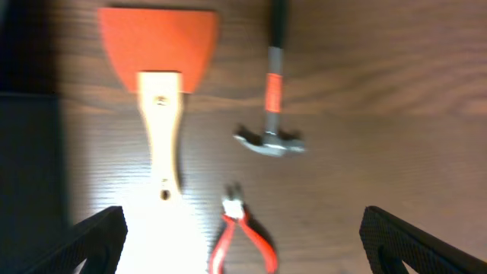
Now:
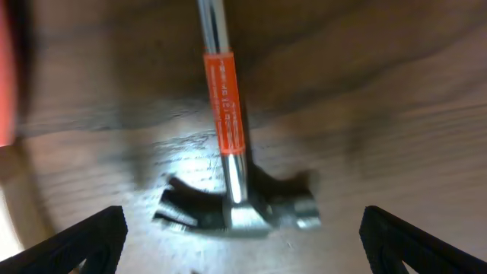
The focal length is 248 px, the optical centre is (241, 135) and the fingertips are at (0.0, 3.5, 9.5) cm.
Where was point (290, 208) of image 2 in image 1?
[293, 143]
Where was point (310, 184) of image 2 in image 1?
[301, 137]
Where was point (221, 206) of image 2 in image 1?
[260, 140]
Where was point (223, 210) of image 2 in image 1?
[262, 139]
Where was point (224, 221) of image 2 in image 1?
[261, 143]
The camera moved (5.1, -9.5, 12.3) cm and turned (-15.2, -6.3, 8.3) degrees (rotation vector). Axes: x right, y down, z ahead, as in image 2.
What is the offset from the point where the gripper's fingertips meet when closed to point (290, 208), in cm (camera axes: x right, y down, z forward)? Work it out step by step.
Same point in image 1: (293, 143)
Lens distortion: small
With the camera's turn undone = (293, 143) rotated by (15.2, 6.3, -8.3) degrees = (320, 65)
Shift in y = 65 - 208 = -143 px
Pixels from centre = 65 - 135 = -70 px
Depth = (focal length * move down - pixels from centre * move ahead) / shift = (248 * (-9.5) - (-70) * 12.3) / (-143) = (-2356 - (-861)) / (-143) = -1495 / (-143) = 10.5 cm
Right of the camera = (x - centre x) * depth / focal length = (290 - 241) * 10.5 / 248 = 2.1 cm
Down from the camera = (y - centre y) * depth / focal length = (208 - 135) * 10.5 / 248 = 3.1 cm
Offset = (right, down, depth) - fingertips = (2.1, 3.1, 10.5) - (0.0, 3.5, 9.5) = (2.1, -0.4, 1.0) cm
Is that point where the fingertips would close? maybe
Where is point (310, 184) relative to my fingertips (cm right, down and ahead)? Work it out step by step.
Same point in image 1: (301, 137)
Lens distortion: small
With the camera's turn undone = (301, 137) rotated by (15.2, 6.3, -8.3) degrees = (328, 57)
Shift in y = 57 - 184 = -127 px
Pixels from centre = 57 - 135 = -78 px
Depth = (focal length * move down - pixels from centre * move ahead) / shift = (248 * (-9.5) - (-78) * 12.3) / (-127) = (-2356 - (-959.4)) / (-127) = -1396.6 / (-127) = 11.0 cm
Right of the camera = (x - centre x) * depth / focal length = (310 - 241) * 11.0 / 248 = 3.1 cm
Down from the camera = (y - centre y) * depth / focal length = (184 - 135) * 11.0 / 248 = 2.2 cm
Offset = (right, down, depth) - fingertips = (3.1, 2.2, 11.0) - (0.0, 3.5, 9.5) = (3.1, -1.3, 1.5) cm
Is that point where the fingertips would close? no
